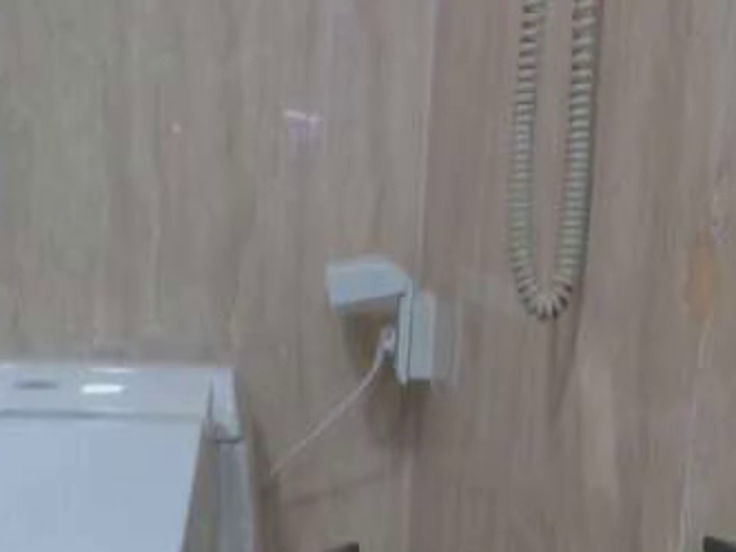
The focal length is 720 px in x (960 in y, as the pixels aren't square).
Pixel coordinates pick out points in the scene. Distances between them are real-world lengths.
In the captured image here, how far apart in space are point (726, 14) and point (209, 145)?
2.441 ft

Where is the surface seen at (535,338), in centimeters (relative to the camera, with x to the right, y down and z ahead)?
(11.9, 3.3, 49.8)

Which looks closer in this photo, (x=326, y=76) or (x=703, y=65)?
(x=703, y=65)

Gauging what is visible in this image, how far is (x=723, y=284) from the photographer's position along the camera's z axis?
272mm

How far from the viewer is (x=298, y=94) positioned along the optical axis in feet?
3.14

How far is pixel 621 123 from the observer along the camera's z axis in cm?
37.8

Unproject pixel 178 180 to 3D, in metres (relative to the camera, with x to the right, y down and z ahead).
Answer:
(-0.223, -0.085, 0.943)

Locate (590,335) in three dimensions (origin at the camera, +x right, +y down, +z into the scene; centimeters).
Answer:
(12.9, 2.6, 40.2)

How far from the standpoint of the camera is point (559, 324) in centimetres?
45.4

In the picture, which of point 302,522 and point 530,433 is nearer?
point 530,433

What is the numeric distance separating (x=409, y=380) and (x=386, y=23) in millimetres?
349

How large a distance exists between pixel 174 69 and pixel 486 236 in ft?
1.55

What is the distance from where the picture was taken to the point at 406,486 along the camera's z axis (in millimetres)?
953

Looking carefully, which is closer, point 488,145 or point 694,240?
point 694,240

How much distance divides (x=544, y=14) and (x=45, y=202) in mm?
664

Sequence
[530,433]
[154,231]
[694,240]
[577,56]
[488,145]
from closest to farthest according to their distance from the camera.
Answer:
[694,240]
[577,56]
[530,433]
[488,145]
[154,231]

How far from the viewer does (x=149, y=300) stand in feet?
3.07

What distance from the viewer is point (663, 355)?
12.41 inches

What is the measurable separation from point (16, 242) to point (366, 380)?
1.378 feet

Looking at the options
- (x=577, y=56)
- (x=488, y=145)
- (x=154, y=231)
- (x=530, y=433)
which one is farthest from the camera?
(x=154, y=231)

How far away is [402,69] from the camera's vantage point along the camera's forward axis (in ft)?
3.17

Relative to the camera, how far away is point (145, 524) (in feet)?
2.06

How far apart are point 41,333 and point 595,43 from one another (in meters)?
0.74
